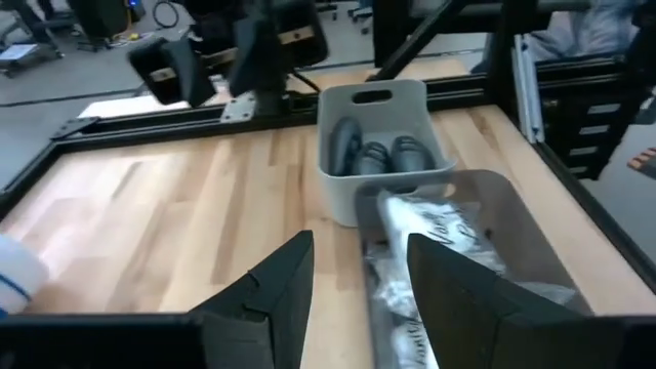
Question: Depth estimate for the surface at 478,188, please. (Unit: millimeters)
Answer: ~310 millimeters

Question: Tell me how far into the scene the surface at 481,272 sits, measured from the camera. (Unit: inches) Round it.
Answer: ~3 inches

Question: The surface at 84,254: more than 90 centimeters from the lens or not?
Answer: No

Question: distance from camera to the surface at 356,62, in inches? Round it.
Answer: ~106 inches

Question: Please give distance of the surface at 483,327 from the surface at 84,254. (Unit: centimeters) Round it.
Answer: ~45 centimeters

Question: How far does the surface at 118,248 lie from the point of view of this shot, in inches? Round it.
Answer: ~15 inches

